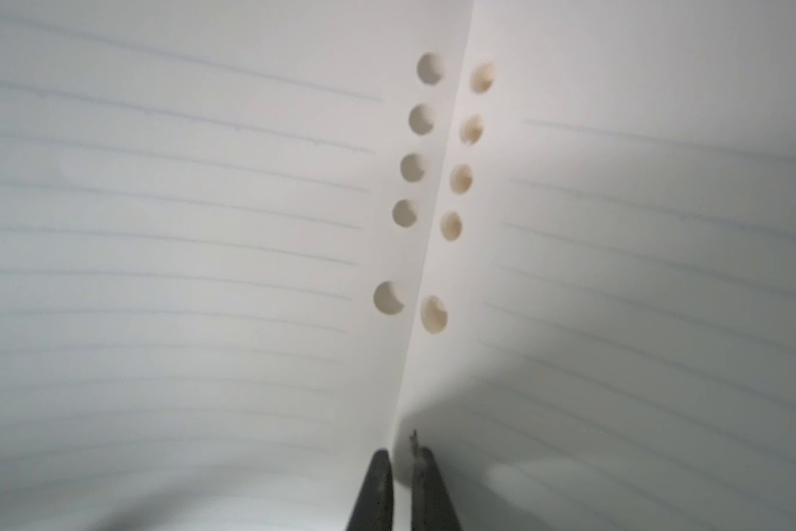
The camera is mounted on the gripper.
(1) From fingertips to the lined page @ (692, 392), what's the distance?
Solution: Roughly 6.2 centimeters.
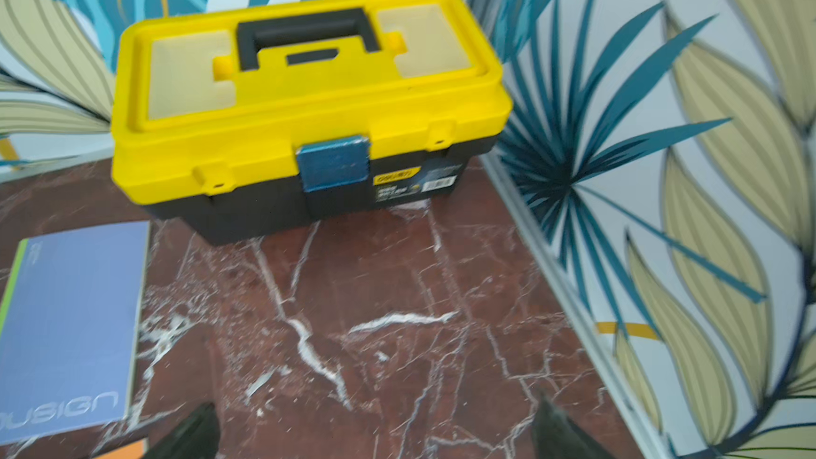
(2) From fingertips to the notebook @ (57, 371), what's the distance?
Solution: Roughly 42.0 centimeters.
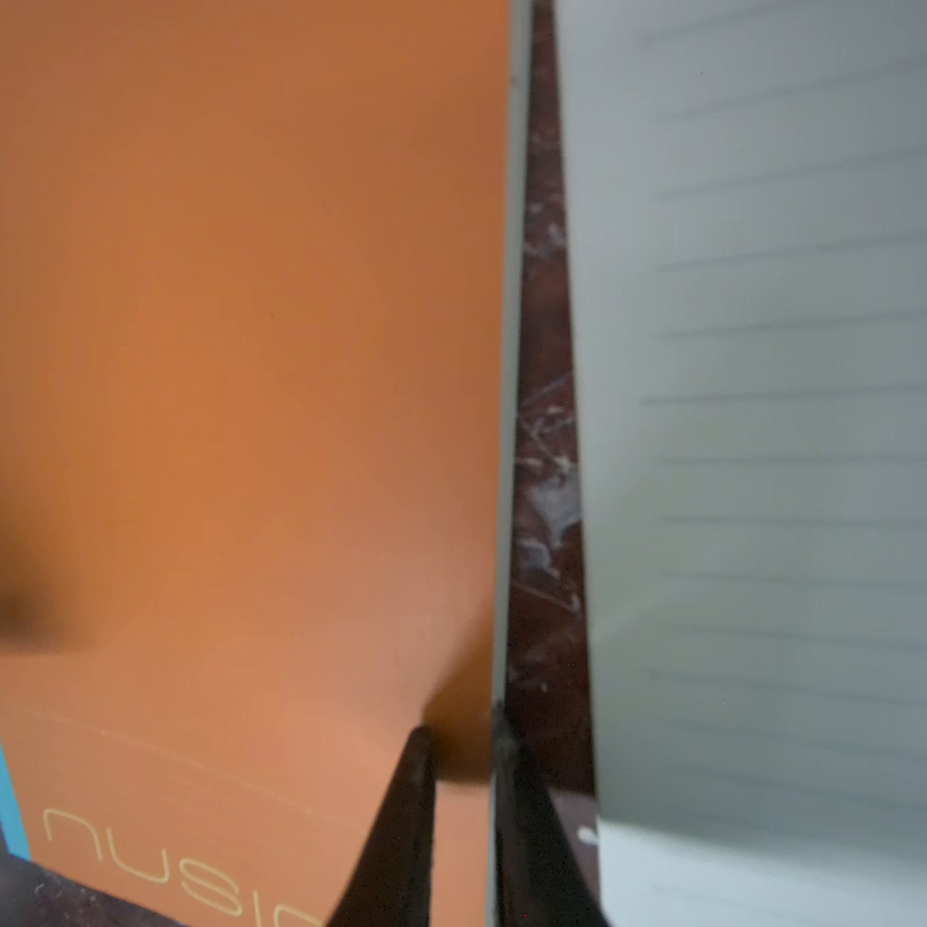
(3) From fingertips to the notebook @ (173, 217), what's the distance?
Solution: Roughly 10.1 centimeters.
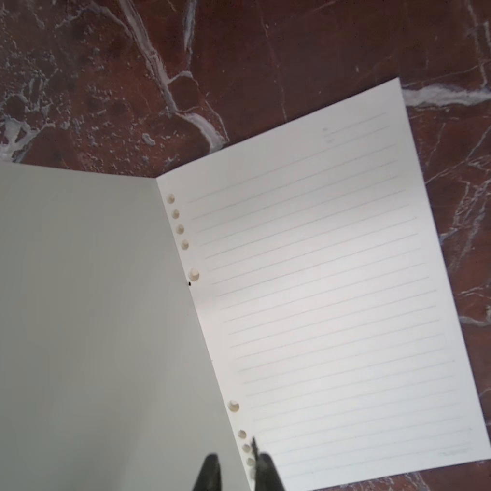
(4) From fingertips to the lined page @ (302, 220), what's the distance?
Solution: Roughly 14.1 centimeters.
